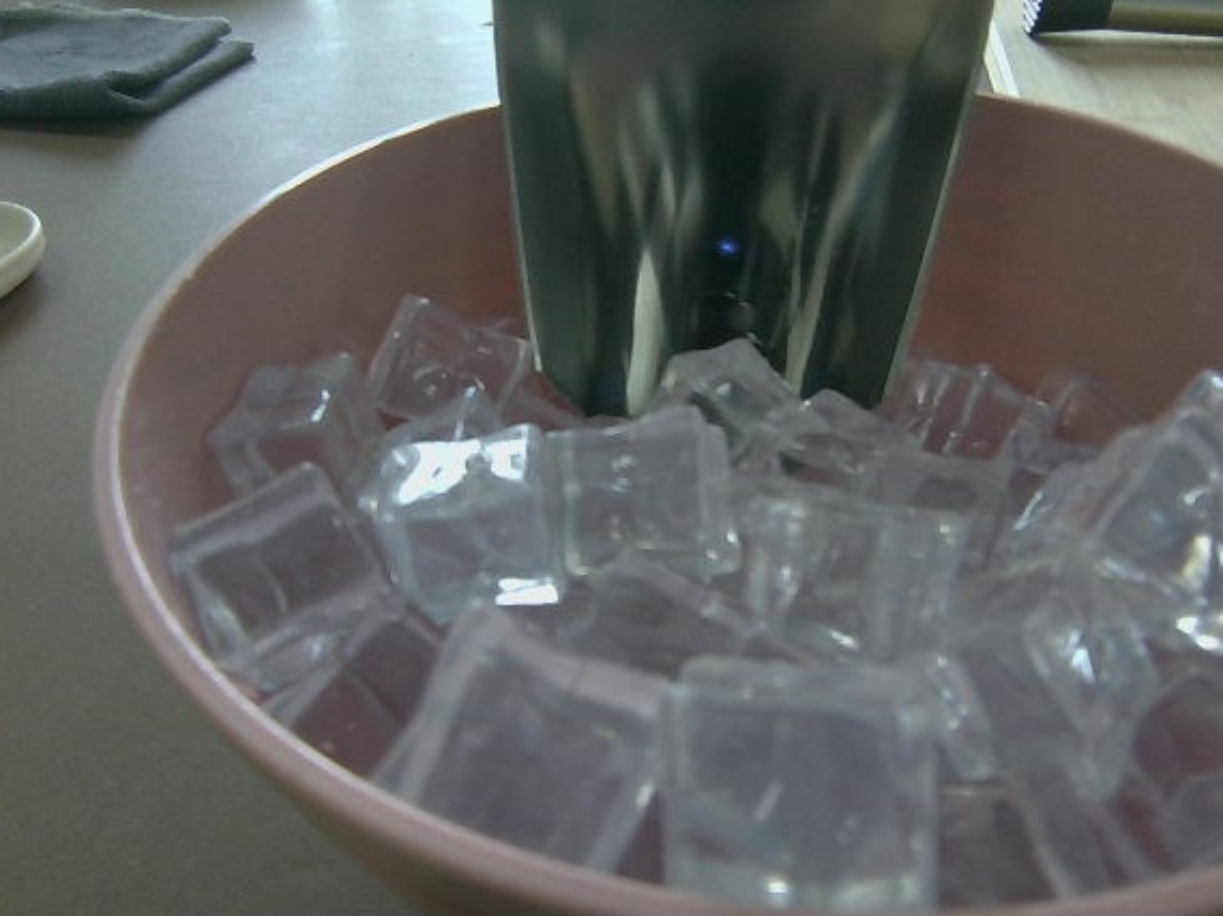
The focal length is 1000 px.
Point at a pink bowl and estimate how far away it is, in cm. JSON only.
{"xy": [1101, 252], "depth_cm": 21.0}
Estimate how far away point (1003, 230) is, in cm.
22.5
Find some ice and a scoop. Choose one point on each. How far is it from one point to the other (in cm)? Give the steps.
Ice: at (801, 792), depth ~ 11.0 cm
Scoop: at (9, 241), depth ~ 35.4 cm
Gap across the image ~ 27.0 cm
Depth gap = 35.4 - 11.0 = 24.4 cm
Straight-line distance = sqrt(gap across the image**2 + depth gap**2) = sqrt(27.0**2 + 24.4**2) = 36.4 cm
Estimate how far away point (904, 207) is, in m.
0.198
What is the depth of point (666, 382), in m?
0.201
